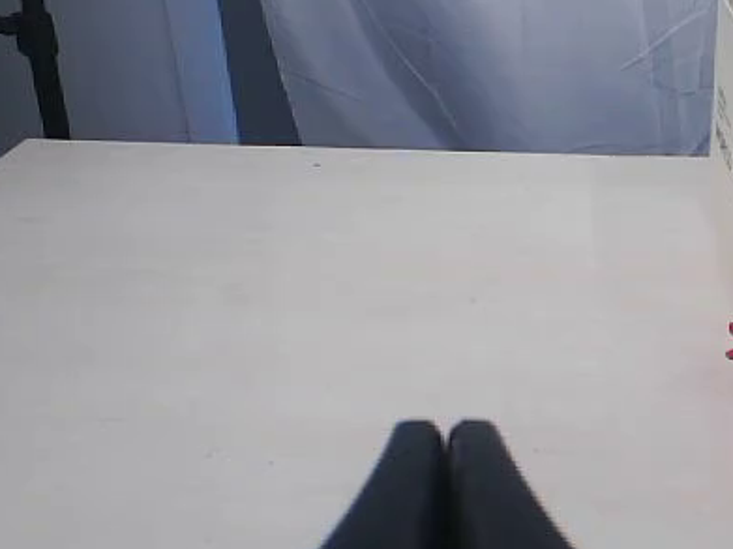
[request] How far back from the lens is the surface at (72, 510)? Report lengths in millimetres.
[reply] 395 mm
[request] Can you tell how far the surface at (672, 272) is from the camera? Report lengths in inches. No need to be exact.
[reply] 21 in
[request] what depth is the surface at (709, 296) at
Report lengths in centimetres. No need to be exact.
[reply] 50 cm
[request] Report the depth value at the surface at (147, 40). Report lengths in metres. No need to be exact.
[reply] 1.12 m
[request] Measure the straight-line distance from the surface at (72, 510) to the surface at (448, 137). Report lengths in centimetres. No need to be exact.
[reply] 65 cm
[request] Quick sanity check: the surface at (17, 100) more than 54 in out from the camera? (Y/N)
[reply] N
